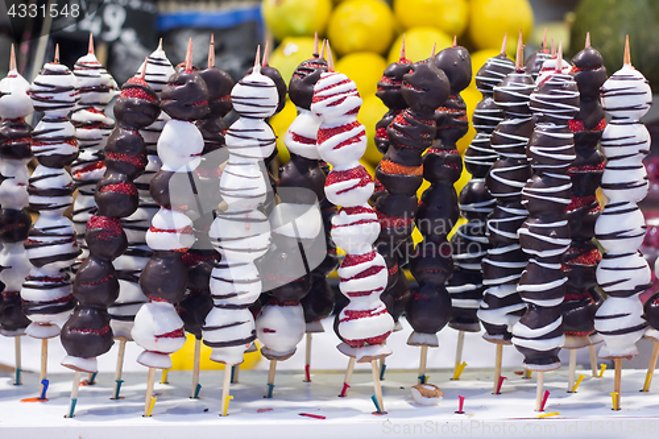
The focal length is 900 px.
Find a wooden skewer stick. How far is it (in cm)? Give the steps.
Position in the image: (197, 368)
Endpoints: (194, 398), (198, 339)
Apparent size = √((198 - 194)² + (398 - 339)²) = 59 px
Physical size ≈ 4.2 cm
Depth = focal length · physical size / apparent size = 900 · 4.2 / 59 = 64.1 cm
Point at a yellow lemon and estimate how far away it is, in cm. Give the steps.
Position in the image: (206, 361)
Endpoints: (171, 355), (260, 360)
Apparent size = √((260 - 171)² + (360 - 355)²) = 89 px
Physical size ≈ 7.5 cm
Depth = focal length · physical size / apparent size = 900 · 7.5 / 89 = 75.8 cm
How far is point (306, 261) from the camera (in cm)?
60.8
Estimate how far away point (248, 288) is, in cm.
58.3
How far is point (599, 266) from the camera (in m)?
0.614
